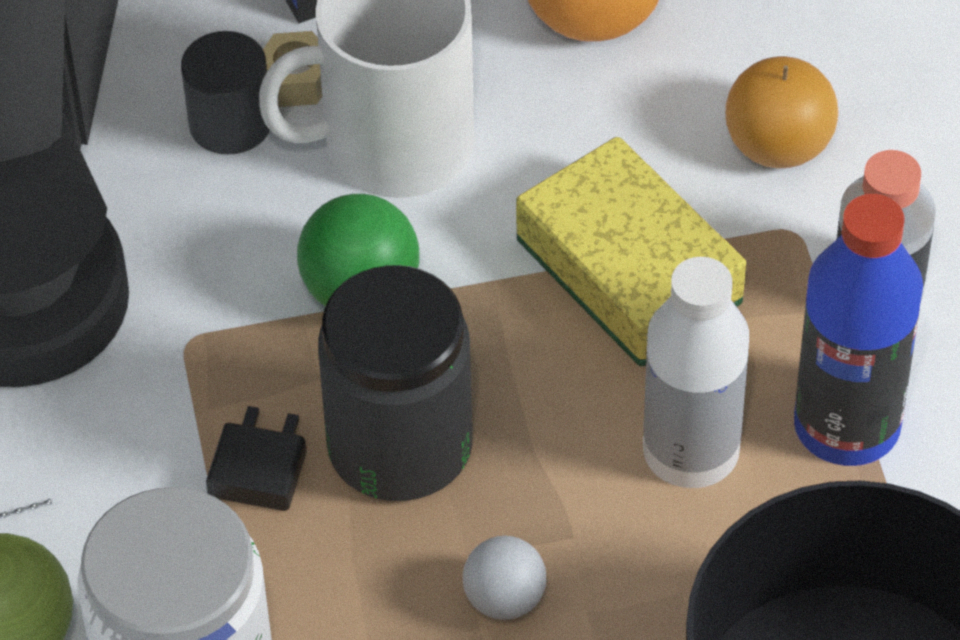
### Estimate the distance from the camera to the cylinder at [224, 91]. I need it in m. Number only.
1.90

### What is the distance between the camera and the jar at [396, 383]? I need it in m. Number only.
1.71

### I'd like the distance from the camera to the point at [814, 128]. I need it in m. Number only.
1.89

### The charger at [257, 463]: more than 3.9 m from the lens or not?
No.

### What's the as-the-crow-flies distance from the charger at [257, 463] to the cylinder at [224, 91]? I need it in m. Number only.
0.23

